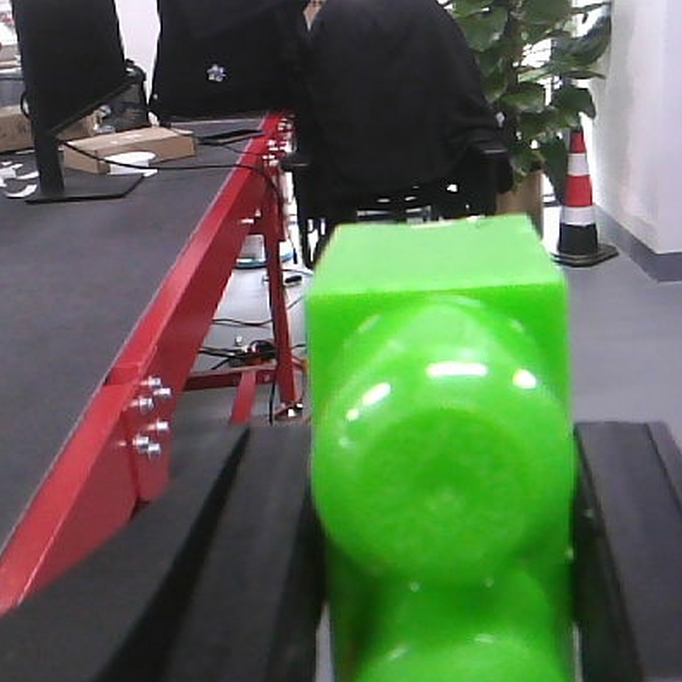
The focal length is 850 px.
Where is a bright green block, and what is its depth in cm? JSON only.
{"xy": [439, 361], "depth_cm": 9.1}
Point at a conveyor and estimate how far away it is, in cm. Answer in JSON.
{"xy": [4, 294], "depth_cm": 113.4}
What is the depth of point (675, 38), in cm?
286.1
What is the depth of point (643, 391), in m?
2.37
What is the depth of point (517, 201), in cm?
341.3
